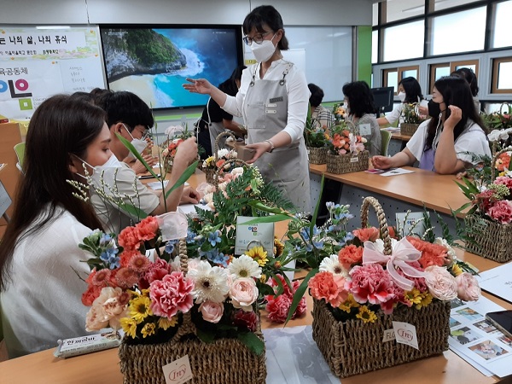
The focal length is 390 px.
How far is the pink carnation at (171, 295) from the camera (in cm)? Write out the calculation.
Endpoints: (171, 273), (171, 317)
Physical size ≈ 9.1 cm
Size in pixels = 317 - 273 = 44 px
Distance = focal length · physical size / size in pixels = 390 · 9.1 / 44 = 80.7 cm
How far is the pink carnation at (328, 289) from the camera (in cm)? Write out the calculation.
Endpoints: (310, 279), (347, 296)
Physical size ≈ 9.7 cm
Size in pixels = √((347 - 310)² + (296 - 279)²) = 41 px
Distance = focal length · physical size / size in pixels = 390 · 9.7 / 41 = 92.3 cm
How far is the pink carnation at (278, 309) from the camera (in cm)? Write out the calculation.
Endpoints: (280, 294), (280, 323)
Physical size ≈ 8.9 cm
Size in pixels = 323 - 294 = 29 px
Distance = focal length · physical size / size in pixels = 390 · 8.9 / 29 = 119.7 cm
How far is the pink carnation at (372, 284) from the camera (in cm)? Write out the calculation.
Endpoints: (350, 284), (393, 284)
Physical size ≈ 9.7 cm
Size in pixels = 393 - 350 = 43 px
Distance = focal length · physical size / size in pixels = 390 · 9.7 / 43 = 88.0 cm
